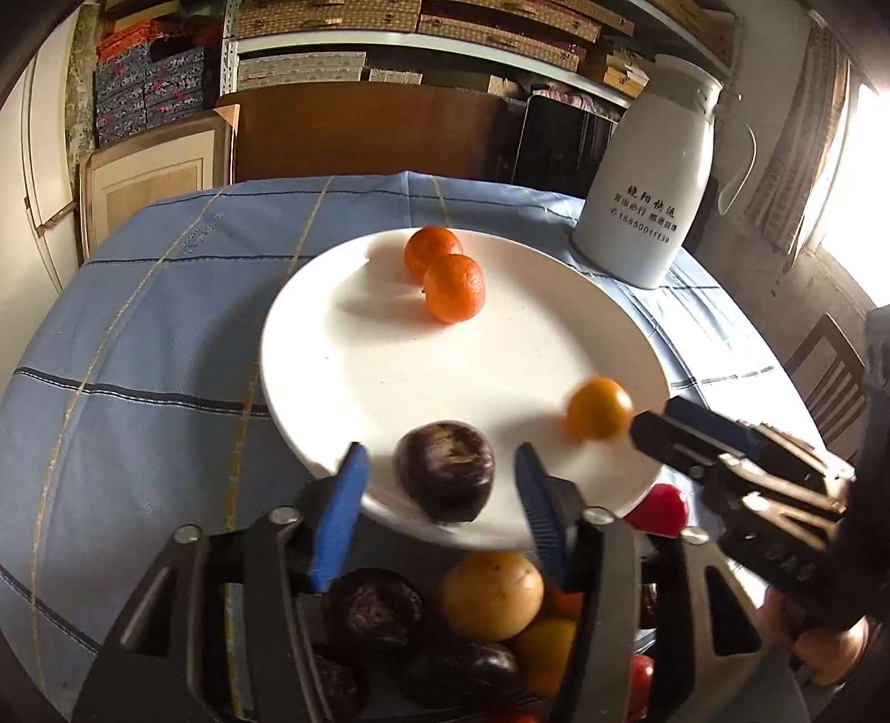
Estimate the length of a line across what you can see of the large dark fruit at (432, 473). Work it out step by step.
Physical size ≈ 4.1 cm
Endpoints: (398, 477), (494, 467)
Size in pixels = √((494 - 398)² + (477 - 467)²) = 97 px
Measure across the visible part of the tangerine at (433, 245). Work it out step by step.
Physical size ≈ 4.2 cm
Endpoints: (406, 265), (452, 233)
Size in pixels = √((452 - 406)² + (265 - 233)²) = 56 px
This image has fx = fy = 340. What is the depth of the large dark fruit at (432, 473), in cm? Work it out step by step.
Depth = focal length · physical size / size in pixels = 340 · 4.1 / 97 = 14.4 cm
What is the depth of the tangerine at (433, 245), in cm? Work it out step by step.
Depth = focal length · physical size / size in pixels = 340 · 4.2 / 56 = 25.5 cm
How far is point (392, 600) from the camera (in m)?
0.107
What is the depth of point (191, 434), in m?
0.154
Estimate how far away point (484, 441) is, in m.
0.153
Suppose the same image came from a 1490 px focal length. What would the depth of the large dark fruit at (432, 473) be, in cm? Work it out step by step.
Depth = focal length · physical size / size in pixels = 1490 · 4.1 / 97 = 63.0 cm
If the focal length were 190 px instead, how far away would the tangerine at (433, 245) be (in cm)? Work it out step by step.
Depth = focal length · physical size / size in pixels = 190 · 4.2 / 56 = 14.2 cm
